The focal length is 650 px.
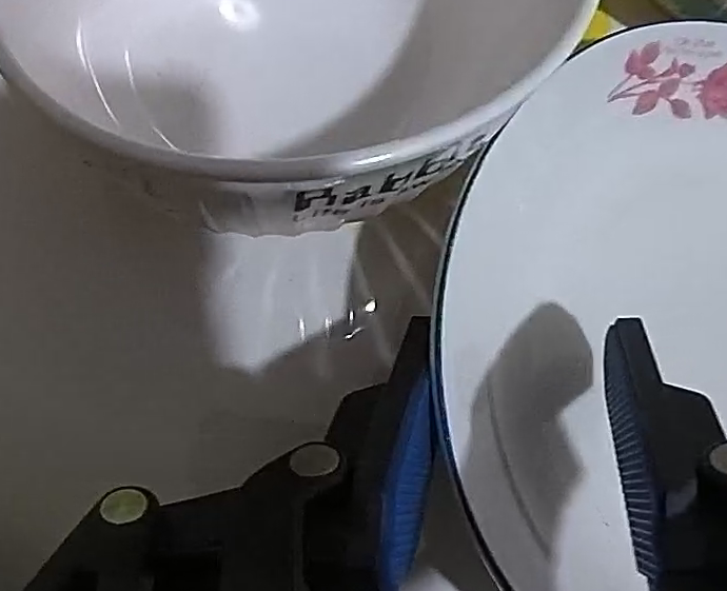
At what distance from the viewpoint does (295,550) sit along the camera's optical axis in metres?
0.072

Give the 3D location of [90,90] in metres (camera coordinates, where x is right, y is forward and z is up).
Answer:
(-0.062, 0.129, 0.041)

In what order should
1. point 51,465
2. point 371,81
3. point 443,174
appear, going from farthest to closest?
point 371,81, point 51,465, point 443,174

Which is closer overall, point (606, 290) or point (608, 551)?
point (608, 551)

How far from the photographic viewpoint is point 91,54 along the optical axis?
129 mm

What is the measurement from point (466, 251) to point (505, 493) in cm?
4.3

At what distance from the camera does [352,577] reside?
7.4 centimetres

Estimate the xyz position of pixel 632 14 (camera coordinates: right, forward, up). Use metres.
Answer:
(0.081, 0.173, 0.086)

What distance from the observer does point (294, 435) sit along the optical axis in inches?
5.14

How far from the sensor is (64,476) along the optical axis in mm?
123

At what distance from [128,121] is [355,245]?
6.0 cm

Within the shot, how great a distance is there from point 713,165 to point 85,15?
0.159m

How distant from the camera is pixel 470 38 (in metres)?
0.130

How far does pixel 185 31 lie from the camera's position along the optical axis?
0.495 ft

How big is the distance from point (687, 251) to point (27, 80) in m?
0.145

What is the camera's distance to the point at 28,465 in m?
0.122

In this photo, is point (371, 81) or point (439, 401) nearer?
point (439, 401)

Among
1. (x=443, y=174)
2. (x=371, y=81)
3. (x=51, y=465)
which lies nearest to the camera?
(x=443, y=174)

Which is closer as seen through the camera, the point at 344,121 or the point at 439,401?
the point at 439,401

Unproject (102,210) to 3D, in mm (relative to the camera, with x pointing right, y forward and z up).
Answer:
(-60, 139, 16)

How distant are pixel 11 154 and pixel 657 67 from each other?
0.161 meters

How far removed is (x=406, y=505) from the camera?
0.089m
